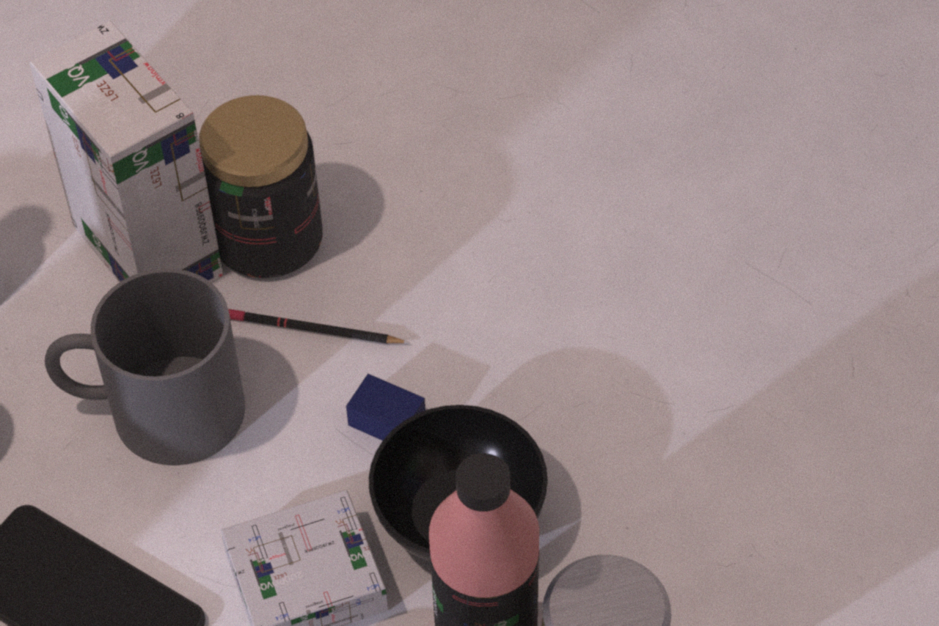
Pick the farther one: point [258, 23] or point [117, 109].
Point [258, 23].
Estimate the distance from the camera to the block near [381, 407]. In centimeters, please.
Approximately 140 cm.
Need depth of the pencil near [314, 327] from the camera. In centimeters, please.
Approximately 146 cm.
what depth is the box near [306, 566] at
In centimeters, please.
Approximately 132 cm.
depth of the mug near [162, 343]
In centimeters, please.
Approximately 143 cm.
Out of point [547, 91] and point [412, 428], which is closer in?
Point [412, 428].
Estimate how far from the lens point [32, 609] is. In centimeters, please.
Approximately 133 cm.
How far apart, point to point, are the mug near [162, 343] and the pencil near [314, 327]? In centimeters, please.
Approximately 10 cm.
